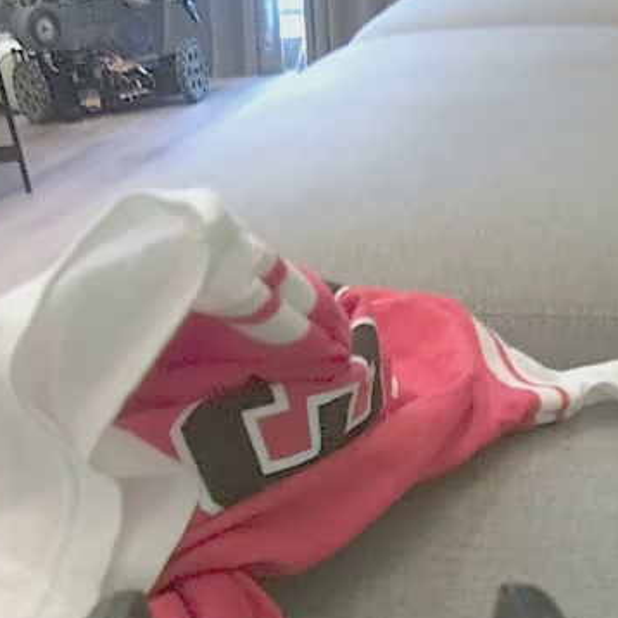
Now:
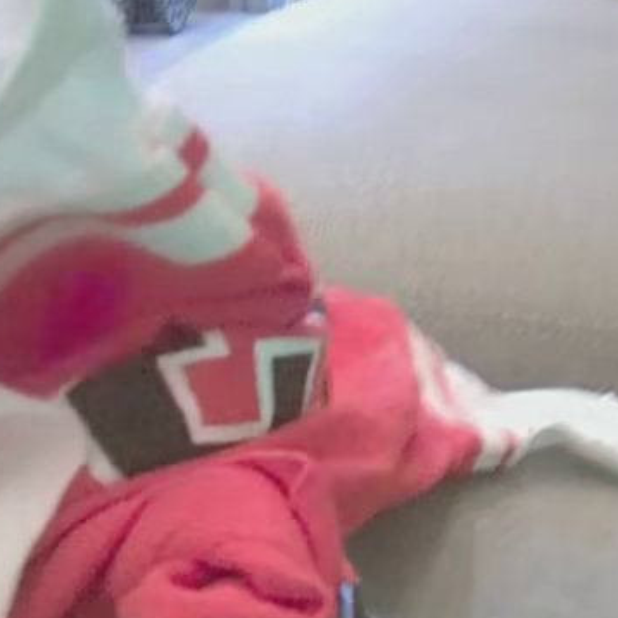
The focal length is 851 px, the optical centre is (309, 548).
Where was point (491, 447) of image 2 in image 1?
[548, 404]
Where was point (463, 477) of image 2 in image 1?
[528, 428]
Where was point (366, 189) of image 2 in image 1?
[410, 216]
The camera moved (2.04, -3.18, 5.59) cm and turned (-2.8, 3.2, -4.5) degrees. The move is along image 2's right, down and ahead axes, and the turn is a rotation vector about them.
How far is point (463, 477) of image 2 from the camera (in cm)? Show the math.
Same point in image 1: (528, 428)
Lens distortion: small
Corrected for the turn = (528, 428) rotated by (2.8, -3.2, 4.5) degrees = (490, 403)
Parallax in y = 403 - 477 = -74 px
Pixels from centre = 403 - 548 = -145 px
Depth = (focal length * move down - pixels from centre * move ahead) / parallax = (851 * (-3.18) - (-145) * 5.59) / (-74) = (-2706.18 - (-810.55)) / (-74) = -1895.63 / (-74) = 25.6 cm
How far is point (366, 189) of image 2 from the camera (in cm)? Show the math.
Same point in image 1: (410, 216)
Lens distortion: small
Corrected for the turn = (410, 216) rotated by (2.8, -3.2, 4.5) degrees = (391, 177)
Parallax in x = 391 - 366 = 25 px
Pixels from centre = 391 - 309 = 82 px
Depth = (focal length * move right - pixels from centre * move ahead) / parallax = (851 * 2.04 - 82 * 5.59) / 25 = (1736.04 - 458.38) / 25 = 1277.66 / 25 = 51.1 cm
